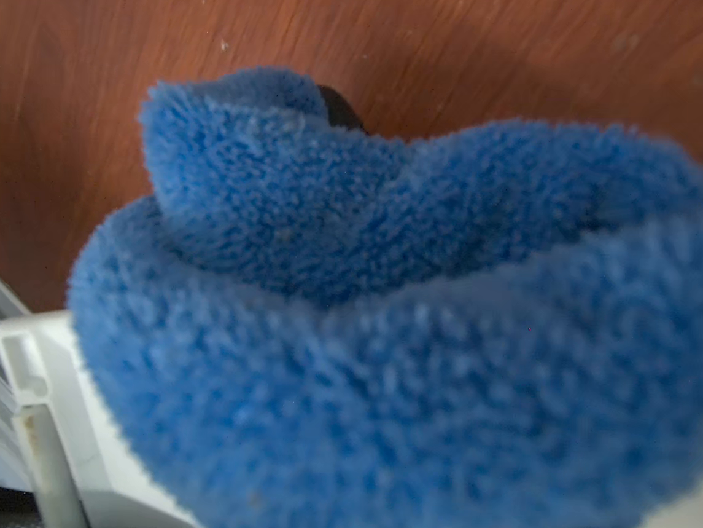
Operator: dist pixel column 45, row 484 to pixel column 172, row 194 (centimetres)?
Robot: approximately 9.6 centimeters
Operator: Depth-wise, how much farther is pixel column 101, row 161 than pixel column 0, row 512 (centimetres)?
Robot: approximately 2.7 centimeters
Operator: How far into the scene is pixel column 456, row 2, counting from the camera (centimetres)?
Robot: approximately 9.7 centimeters
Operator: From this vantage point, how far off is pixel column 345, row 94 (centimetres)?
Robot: approximately 11.2 centimeters
